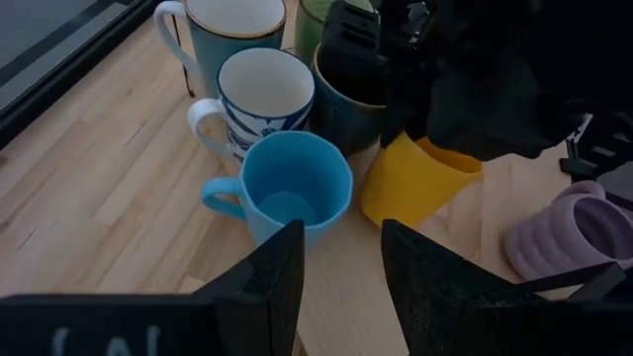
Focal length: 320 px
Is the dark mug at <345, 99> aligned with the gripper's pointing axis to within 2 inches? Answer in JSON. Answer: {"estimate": true}
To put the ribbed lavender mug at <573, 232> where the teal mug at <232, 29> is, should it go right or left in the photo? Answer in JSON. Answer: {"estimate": "left"}
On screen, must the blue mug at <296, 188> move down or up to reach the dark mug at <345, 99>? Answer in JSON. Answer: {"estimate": "up"}
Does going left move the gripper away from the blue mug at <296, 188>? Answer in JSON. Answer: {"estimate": false}
